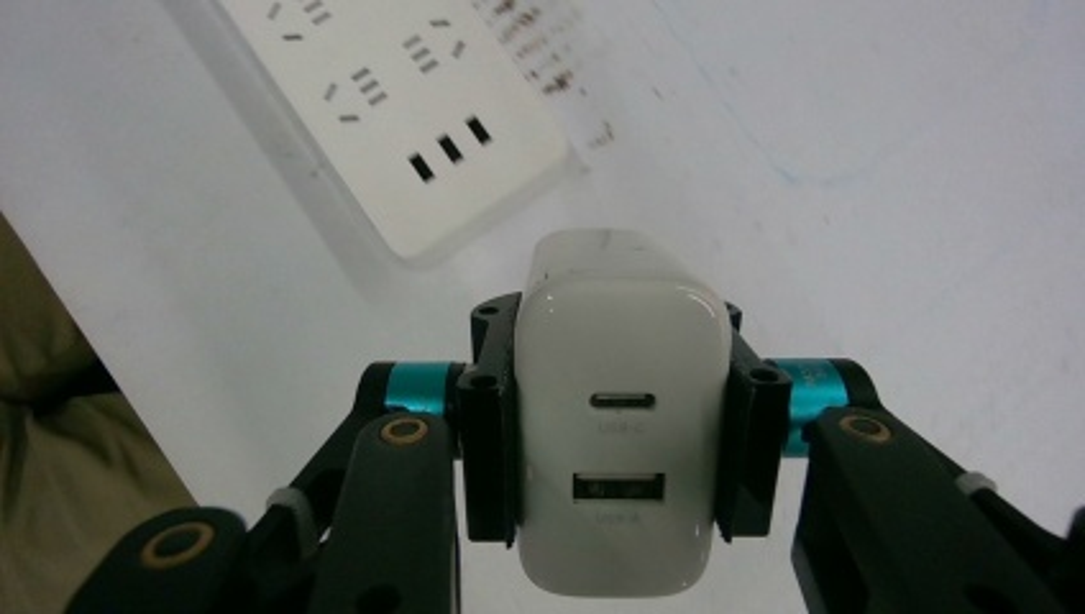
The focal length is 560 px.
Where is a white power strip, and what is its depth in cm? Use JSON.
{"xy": [423, 116], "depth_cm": 22.7}
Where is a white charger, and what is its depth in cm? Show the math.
Pixel: (623, 326)
Endpoints: (520, 413), (720, 413)
Size in the image = 720 - 520 = 200 px
Physical size ~ 2.9 cm
Depth = focal length * physical size / size in the image = 560 * 2.9 / 200 = 8.1 cm
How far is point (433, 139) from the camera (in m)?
0.227
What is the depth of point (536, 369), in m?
0.080
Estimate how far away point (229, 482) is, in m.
0.240
